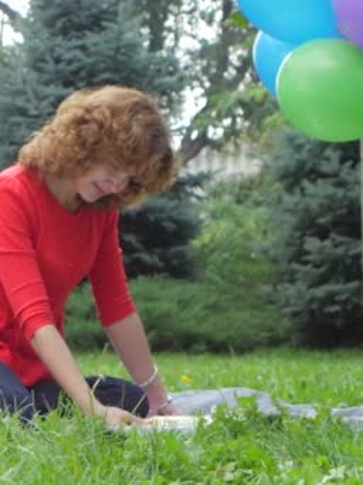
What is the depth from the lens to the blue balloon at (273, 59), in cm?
406.6
